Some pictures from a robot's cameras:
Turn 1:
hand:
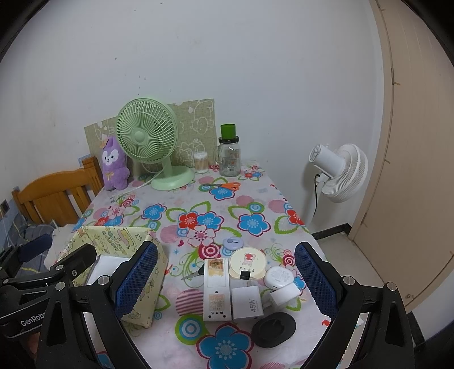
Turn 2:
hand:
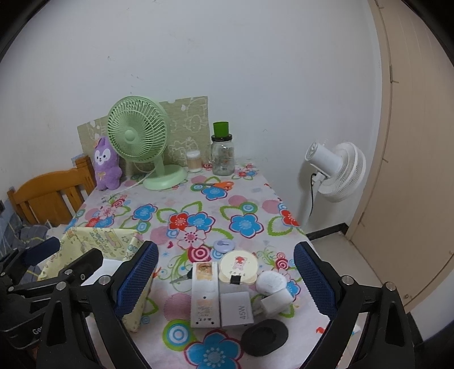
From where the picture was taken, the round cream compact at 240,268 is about 0.304 m away.
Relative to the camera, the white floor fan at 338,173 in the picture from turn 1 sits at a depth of 0.656 m.
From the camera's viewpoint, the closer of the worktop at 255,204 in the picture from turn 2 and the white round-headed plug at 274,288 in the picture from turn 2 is the white round-headed plug.
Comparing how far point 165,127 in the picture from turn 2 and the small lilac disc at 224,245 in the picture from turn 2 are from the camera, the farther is point 165,127 in the picture from turn 2.
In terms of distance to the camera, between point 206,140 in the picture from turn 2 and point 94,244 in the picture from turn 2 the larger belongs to point 206,140 in the picture from turn 2.
